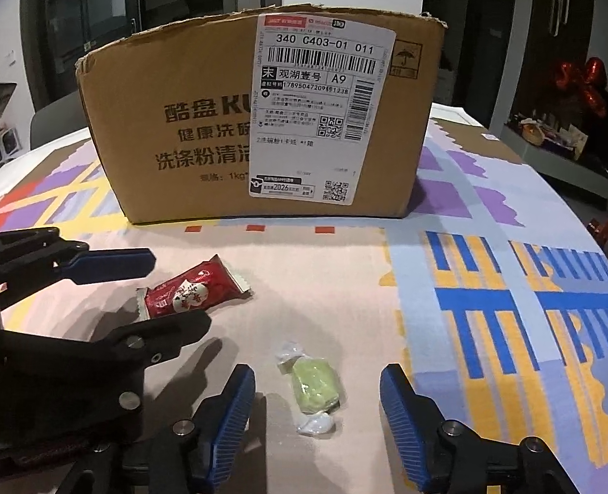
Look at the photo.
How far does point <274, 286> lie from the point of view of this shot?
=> 0.177 m.
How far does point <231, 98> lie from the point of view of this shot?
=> 0.159 m.
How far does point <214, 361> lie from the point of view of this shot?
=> 0.140 m.
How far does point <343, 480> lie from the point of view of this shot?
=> 0.095 m.
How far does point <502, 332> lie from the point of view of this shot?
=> 0.147 m.
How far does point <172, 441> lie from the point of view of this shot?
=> 0.061 m.
